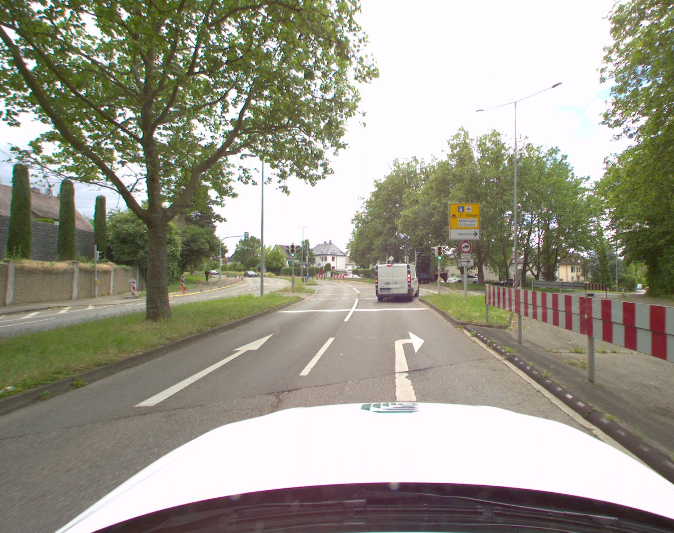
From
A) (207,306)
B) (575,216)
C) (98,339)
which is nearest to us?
(98,339)

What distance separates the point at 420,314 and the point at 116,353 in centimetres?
884

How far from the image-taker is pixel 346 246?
67.6 metres

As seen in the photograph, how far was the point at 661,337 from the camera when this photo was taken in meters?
2.92

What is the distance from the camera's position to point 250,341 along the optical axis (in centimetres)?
848

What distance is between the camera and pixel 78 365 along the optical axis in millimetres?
6022

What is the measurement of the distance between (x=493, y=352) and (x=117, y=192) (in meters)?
10.1

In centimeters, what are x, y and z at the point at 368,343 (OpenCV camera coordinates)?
(73, 164, 757)

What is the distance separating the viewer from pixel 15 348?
290 inches

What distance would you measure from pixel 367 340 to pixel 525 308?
3463 mm

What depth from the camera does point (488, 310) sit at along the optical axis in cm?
1069

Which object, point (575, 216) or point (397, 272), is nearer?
point (397, 272)

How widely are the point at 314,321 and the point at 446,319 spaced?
14.1 feet

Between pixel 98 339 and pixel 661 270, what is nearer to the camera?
pixel 98 339

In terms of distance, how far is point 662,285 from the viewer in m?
24.7

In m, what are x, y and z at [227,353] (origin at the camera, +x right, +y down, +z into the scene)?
(-2.10, 1.70, 7.28)

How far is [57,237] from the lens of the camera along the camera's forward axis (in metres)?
26.6

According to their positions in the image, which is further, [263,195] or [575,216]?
[575,216]

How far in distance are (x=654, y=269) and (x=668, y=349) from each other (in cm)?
3228

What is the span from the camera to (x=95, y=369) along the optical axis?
6.06 m

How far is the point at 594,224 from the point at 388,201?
28130mm

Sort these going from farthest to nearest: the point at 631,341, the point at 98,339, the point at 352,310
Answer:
the point at 352,310
the point at 98,339
the point at 631,341

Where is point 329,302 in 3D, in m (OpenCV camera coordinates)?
(-0.24, 1.87, 18.40)
